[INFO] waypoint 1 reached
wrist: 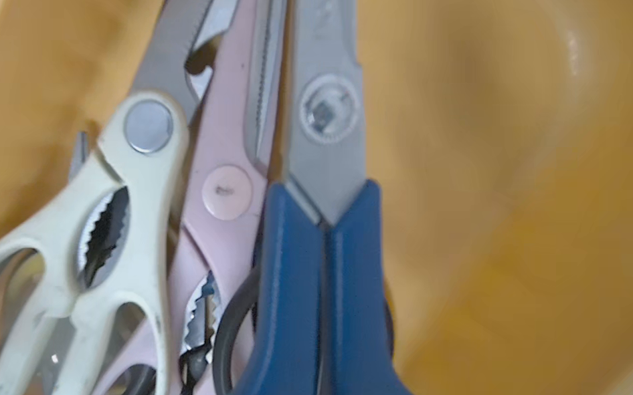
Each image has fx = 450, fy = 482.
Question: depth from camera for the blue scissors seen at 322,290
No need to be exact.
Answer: 9 cm

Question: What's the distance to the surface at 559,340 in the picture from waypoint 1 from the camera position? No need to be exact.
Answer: 13 cm

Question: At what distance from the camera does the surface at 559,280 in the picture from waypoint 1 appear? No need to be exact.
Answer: 15 cm

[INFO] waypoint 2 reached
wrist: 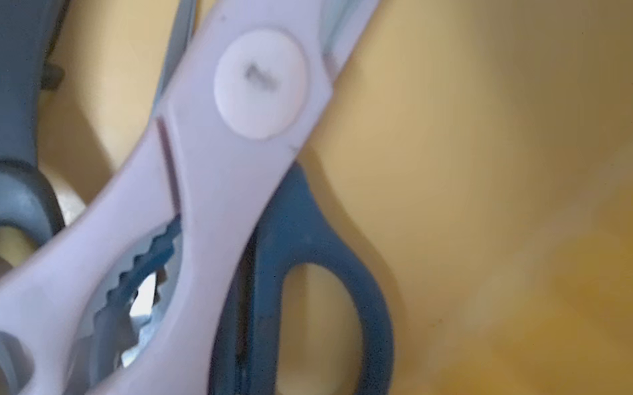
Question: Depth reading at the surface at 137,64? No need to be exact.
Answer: 9 cm

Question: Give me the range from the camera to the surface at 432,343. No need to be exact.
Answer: 12 cm

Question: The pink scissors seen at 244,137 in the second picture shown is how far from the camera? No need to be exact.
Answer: 8 cm

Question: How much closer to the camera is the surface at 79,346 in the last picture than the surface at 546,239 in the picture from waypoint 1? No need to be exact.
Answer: 8 cm

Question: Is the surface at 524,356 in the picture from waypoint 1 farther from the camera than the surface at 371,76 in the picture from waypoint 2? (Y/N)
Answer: Y

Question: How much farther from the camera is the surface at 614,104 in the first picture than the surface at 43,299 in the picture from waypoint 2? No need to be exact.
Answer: 9 cm

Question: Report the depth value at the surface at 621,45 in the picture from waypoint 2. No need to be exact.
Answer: 11 cm

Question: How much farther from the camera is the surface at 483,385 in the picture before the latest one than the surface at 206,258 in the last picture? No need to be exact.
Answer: 7 cm

